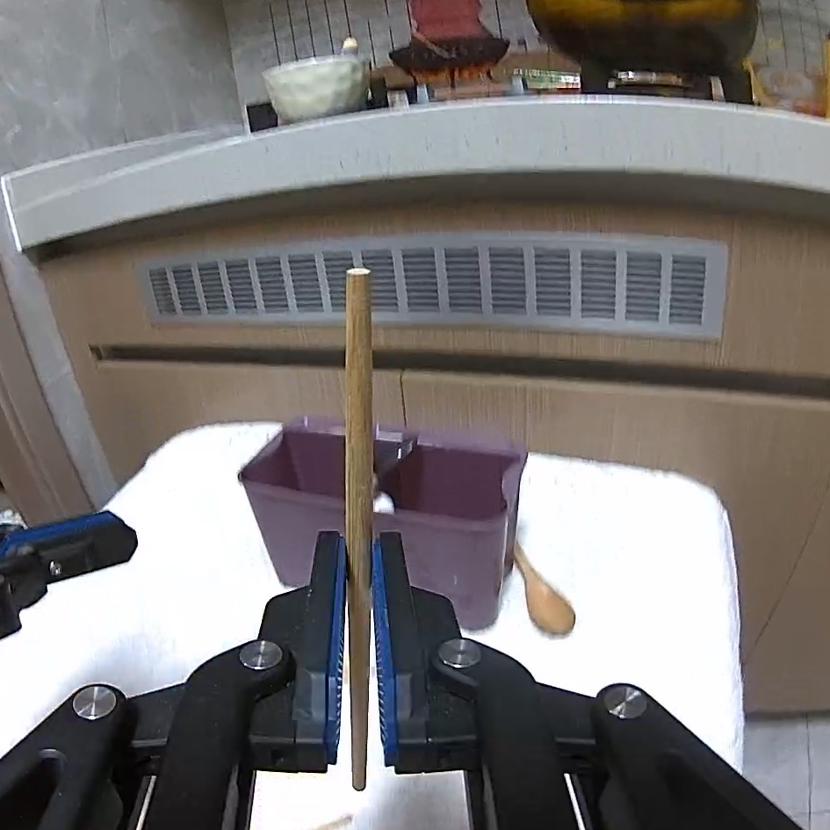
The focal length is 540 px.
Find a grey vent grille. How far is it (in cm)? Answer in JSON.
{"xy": [606, 283], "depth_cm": 39.2}
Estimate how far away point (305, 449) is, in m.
0.423
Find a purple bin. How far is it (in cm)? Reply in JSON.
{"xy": [455, 489], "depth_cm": 38.2}
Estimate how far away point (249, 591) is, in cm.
41.2
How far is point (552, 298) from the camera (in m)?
0.417
